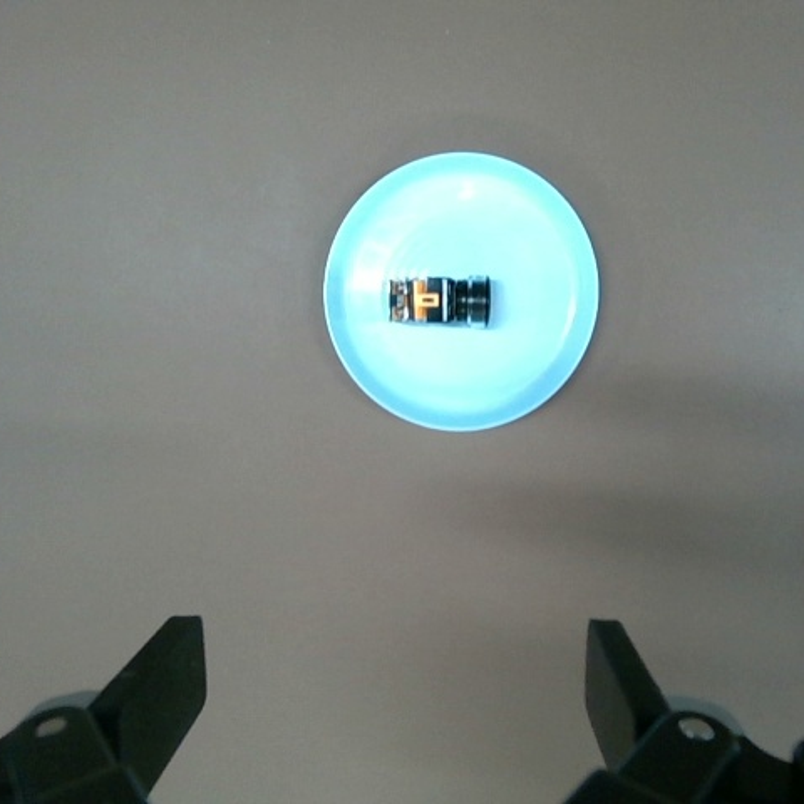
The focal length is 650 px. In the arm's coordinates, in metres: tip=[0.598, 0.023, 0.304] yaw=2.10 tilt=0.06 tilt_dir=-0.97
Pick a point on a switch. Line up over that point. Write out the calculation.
Switch: at (438, 302)
Spot straight below the gripper: (449, 455)
Offset right in the image ~ -0.005 m
Offset up in the image ~ 0.107 m
Image right, in the arm's axes = (cos(yaw), sin(yaw)) = (cos(2.10), sin(2.10)) = (-0.505, 0.863)
Image up, in the arm's axes = (-sin(yaw), cos(yaw)) = (-0.863, -0.505)
Move = offset right * image right + offset up * image up = -0.005 * (-0.505, 0.863) + 0.107 * (-0.863, -0.505) = (-0.090, -0.058) m
Goal = tip + move = (0.598, 0.023) + (-0.090, -0.058) = (0.508, -0.035) m
Distance to move = sqrt((-0.090)**2 + (-0.058)**2) = 0.107 m
Lined up before moving (within 0.02 m)? 0.107 >= 0.02, so no
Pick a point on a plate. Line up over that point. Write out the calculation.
Plate: at (540, 359)
Spot straight below the gripper: (449, 455)
Offset right in the image ~ 0.064 m
Offset up in the image ~ 0.068 m
Image right, in the arm's axes = (cos(yaw), sin(yaw)) = (cos(2.10), sin(2.10)) = (-0.505, 0.863)
Image up, in the arm's axes = (-sin(yaw), cos(yaw)) = (-0.863, -0.505)
Move = offset right * image right + offset up * image up = 0.064 * (-0.505, 0.863) + 0.068 * (-0.863, -0.505) = (-0.091, 0.021) m
Goal = tip + move = (0.598, 0.023) + (-0.091, 0.021) = (0.507, 0.044) m
Distance to move = sqrt((-0.091)**2 + 0.021**2) = 0.093 m
Lined up before moving (within 0.02 m)? 0.093 >= 0.02, so no
